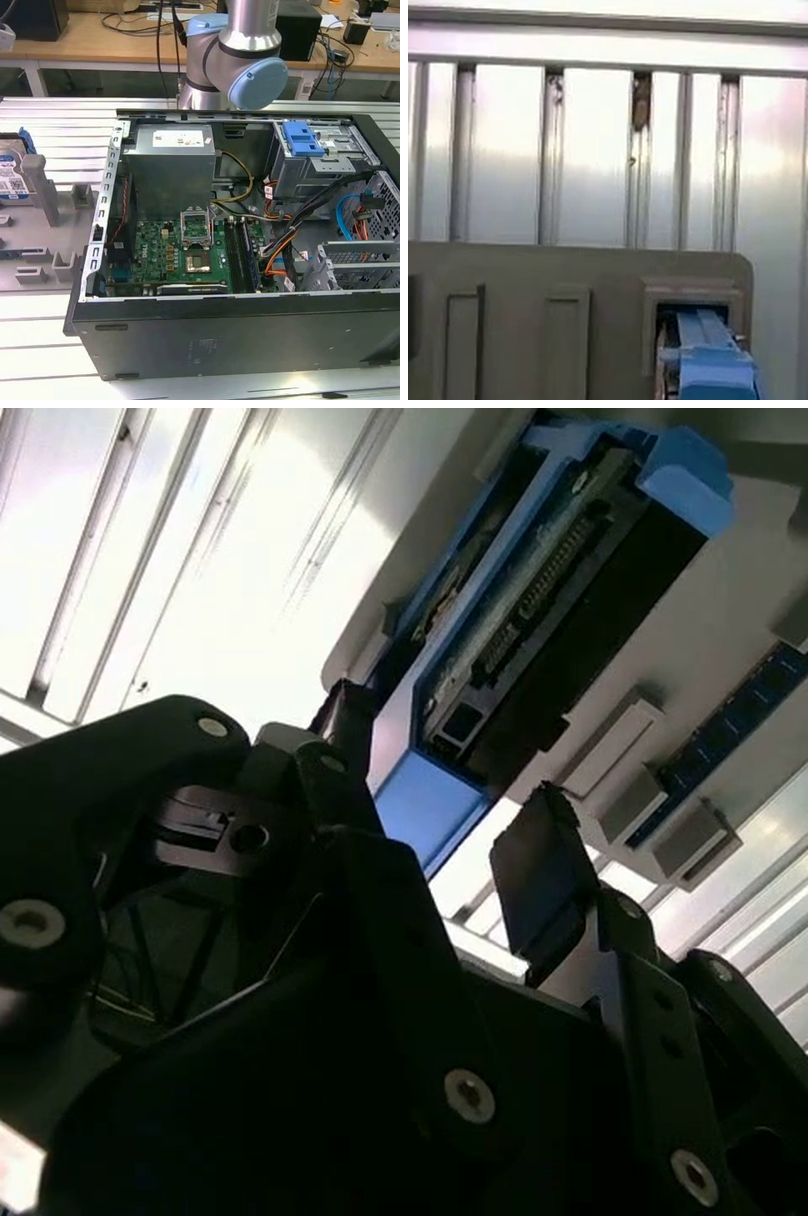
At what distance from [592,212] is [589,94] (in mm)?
54

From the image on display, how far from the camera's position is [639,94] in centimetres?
31.5

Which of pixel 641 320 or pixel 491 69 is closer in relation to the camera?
pixel 641 320

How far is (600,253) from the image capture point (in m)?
0.299

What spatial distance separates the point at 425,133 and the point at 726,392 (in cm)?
21.8

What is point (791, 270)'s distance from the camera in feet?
0.991

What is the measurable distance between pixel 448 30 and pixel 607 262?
0.129 m

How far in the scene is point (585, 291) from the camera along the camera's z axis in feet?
0.954

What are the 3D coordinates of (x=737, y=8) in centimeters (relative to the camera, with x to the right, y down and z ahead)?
(5.9, -8.7, 30.8)

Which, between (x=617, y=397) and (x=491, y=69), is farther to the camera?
(x=491, y=69)

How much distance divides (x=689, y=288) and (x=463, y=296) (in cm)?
9.7

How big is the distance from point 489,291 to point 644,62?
124 mm

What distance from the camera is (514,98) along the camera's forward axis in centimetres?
31.6

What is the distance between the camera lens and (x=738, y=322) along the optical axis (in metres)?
0.292

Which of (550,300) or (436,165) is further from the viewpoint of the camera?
(436,165)

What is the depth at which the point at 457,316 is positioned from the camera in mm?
296

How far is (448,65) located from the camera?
0.318 m

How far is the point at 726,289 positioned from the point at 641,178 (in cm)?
6.7

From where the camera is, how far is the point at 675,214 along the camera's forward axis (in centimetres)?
30.9

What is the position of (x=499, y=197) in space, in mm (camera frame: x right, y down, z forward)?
(-48, -1, 314)

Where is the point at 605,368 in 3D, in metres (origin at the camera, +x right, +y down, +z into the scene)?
(-0.001, 0.073, 0.295)
